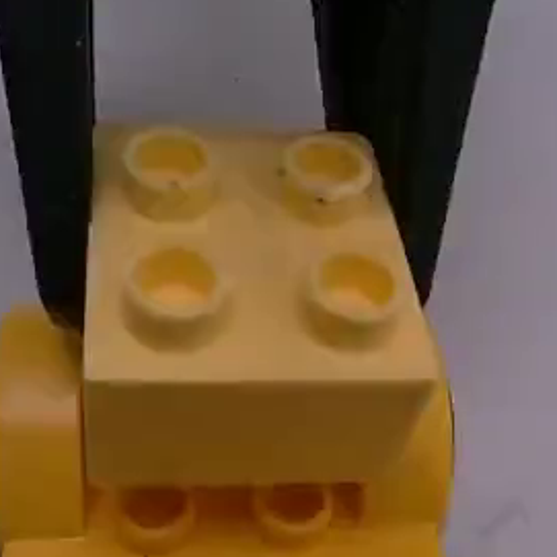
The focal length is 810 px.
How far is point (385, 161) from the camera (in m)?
0.091
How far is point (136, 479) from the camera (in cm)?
8.3
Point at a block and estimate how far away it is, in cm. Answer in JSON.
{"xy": [262, 350], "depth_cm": 7.5}
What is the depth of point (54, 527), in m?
0.087
